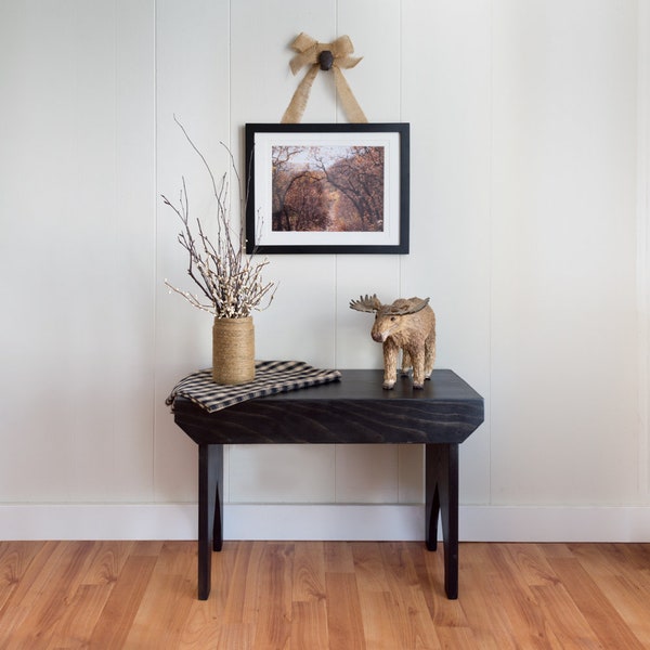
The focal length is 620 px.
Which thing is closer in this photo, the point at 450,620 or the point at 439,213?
the point at 450,620

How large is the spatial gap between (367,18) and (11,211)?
154cm

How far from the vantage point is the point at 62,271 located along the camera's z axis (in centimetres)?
238

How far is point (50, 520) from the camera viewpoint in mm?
2410

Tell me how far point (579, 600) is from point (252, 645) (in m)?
1.04

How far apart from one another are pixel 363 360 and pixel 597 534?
1134 mm

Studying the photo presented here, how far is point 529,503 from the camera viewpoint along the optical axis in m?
2.44

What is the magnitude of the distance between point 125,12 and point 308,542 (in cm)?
213

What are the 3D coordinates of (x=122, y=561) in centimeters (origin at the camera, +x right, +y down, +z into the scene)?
(-73, 85, 224)

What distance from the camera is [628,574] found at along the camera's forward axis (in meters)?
2.16

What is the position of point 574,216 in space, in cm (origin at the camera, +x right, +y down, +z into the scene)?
(95, -42, 238)

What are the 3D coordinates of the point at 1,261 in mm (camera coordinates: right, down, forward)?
(-1239, -243, 2379)

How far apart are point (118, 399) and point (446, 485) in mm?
1285

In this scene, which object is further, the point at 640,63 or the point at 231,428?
the point at 640,63

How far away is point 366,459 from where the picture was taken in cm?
243

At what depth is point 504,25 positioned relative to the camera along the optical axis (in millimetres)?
2344

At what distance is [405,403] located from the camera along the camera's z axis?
195 centimetres

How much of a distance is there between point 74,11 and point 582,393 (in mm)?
2429

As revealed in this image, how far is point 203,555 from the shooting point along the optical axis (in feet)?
6.49

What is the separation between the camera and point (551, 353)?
2408 millimetres

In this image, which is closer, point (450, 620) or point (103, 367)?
point (450, 620)
